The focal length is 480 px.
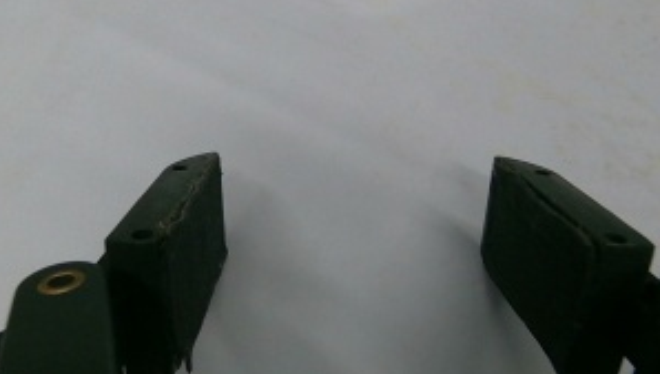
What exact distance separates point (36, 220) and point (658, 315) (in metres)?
0.12

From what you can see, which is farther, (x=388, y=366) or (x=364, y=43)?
(x=364, y=43)

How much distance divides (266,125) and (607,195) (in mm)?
86

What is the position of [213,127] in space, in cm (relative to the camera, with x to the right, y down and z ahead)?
(-3.0, -1.5, 12.2)

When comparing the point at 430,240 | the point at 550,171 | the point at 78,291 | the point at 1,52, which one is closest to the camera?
the point at 78,291

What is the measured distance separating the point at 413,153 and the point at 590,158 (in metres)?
0.04

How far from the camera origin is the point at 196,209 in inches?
3.00

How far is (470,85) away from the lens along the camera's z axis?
133 millimetres

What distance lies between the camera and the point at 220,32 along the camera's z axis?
0.453 ft

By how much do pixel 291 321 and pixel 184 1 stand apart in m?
0.10

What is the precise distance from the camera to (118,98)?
125 millimetres

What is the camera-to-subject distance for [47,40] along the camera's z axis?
13.4cm

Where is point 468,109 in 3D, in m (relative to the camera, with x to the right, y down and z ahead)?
(0.037, -0.021, 0.129)

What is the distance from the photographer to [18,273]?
102 millimetres

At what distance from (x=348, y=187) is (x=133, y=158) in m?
0.05

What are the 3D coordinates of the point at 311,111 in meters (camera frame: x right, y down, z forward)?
(-0.005, -0.020, 0.126)

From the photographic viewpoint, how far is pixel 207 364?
96mm

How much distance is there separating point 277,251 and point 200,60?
6.1 cm

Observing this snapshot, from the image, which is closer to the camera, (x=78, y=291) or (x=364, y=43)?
(x=78, y=291)

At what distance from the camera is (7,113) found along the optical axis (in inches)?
4.79

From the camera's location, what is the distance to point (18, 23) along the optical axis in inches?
5.38

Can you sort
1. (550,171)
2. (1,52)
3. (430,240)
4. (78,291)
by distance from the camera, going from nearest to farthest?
(78,291)
(550,171)
(430,240)
(1,52)

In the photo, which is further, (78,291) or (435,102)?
(435,102)
